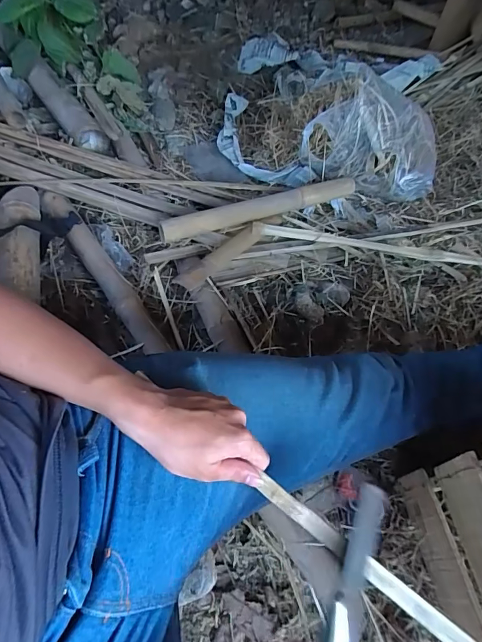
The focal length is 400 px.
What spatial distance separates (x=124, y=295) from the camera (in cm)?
72.5

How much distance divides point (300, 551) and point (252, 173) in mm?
807

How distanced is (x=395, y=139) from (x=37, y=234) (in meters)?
0.751

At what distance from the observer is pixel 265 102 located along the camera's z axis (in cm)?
107.9

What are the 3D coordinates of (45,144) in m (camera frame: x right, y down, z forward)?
(-0.435, -0.394, 0.850)

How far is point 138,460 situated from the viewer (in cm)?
38.6

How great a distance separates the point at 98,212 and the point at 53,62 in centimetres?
53.1

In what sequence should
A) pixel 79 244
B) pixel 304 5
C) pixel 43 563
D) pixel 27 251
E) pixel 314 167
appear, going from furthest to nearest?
pixel 304 5 > pixel 314 167 > pixel 79 244 > pixel 27 251 > pixel 43 563

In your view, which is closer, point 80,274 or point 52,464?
point 52,464

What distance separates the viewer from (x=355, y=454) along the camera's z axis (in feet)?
1.736

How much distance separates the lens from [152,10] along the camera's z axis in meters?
1.480

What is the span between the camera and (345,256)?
86.8 cm

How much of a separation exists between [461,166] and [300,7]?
1.161m

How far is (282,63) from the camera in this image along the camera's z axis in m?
1.321

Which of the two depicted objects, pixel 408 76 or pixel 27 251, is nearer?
pixel 27 251

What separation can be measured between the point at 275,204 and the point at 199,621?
0.710 m

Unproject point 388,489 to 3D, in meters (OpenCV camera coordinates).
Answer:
(0.234, 0.266, 0.658)

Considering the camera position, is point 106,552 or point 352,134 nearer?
point 106,552

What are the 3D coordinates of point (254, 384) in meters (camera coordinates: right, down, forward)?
(0.016, 0.073, 0.476)

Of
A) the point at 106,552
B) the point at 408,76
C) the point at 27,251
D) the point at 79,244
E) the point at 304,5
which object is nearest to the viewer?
the point at 106,552

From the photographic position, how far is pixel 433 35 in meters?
1.446

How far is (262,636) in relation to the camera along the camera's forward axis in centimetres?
54.2

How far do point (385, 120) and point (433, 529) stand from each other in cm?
75.9
